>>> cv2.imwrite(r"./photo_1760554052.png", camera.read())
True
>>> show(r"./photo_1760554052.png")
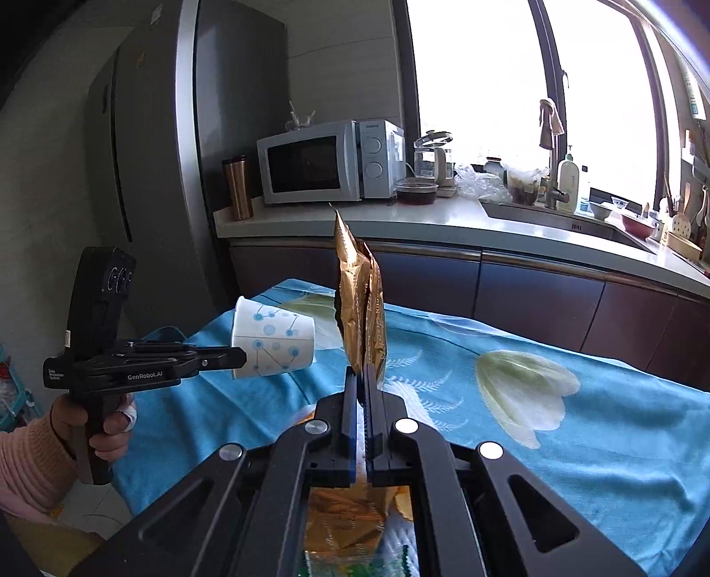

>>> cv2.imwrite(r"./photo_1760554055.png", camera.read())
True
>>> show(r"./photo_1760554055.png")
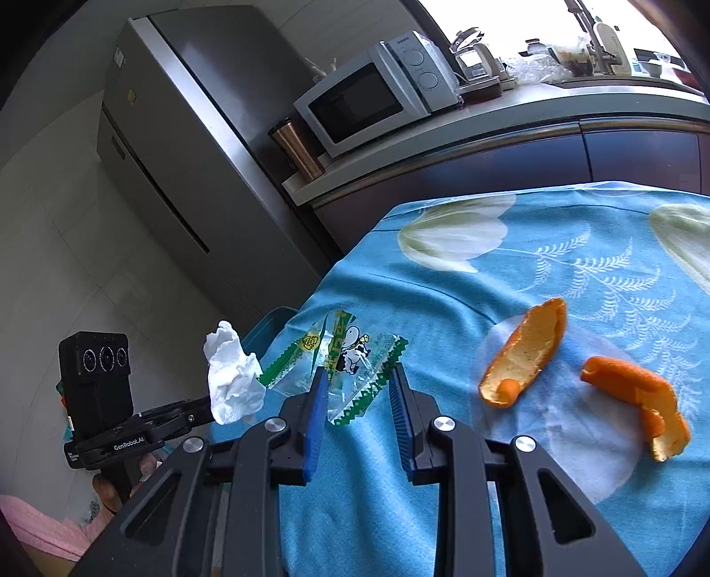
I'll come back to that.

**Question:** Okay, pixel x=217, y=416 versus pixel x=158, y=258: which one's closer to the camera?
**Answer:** Pixel x=217, y=416, it seems.

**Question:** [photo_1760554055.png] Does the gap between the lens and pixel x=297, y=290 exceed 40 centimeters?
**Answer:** Yes.

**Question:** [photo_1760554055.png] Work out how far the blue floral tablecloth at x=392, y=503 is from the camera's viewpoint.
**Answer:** It's about 13.0 centimeters away.

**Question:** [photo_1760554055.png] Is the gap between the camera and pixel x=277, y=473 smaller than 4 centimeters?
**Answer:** No.

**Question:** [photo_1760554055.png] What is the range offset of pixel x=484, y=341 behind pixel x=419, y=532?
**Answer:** Pixel x=484, y=341 sits 7.2 centimeters further back.

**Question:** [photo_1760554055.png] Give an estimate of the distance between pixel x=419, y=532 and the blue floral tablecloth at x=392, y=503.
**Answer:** It's about 2.6 centimeters.

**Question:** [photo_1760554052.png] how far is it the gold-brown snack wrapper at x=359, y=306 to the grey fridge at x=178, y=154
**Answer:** I get 79.2 centimeters.

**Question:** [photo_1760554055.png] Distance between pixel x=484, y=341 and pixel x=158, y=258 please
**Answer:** It's about 156.5 centimeters.

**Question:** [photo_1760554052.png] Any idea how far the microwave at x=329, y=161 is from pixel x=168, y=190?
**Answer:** I'd say 50.5 centimeters.

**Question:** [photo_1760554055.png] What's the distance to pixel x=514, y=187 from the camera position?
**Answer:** I'd estimate 45.7 centimeters.

